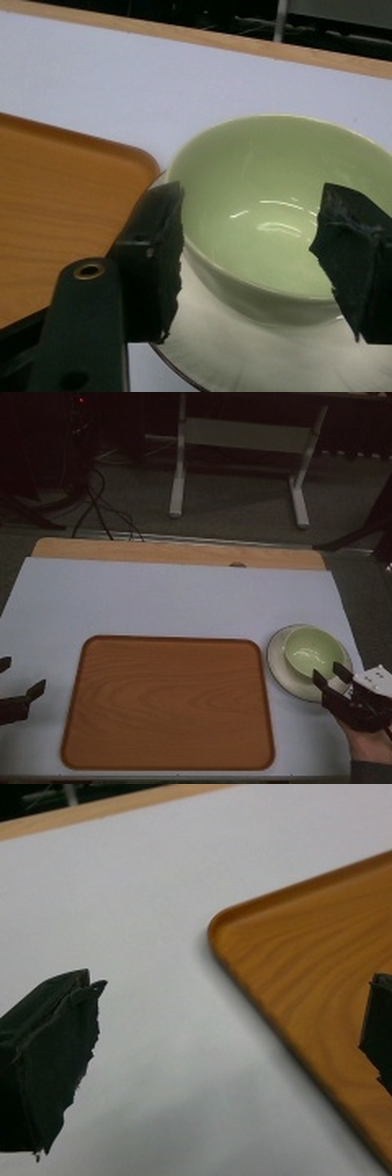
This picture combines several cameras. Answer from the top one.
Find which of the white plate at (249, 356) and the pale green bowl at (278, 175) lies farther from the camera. pale green bowl
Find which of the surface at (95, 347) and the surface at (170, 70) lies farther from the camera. surface at (170, 70)
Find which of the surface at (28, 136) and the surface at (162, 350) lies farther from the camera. surface at (28, 136)
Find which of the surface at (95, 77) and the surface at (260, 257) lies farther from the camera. surface at (95, 77)
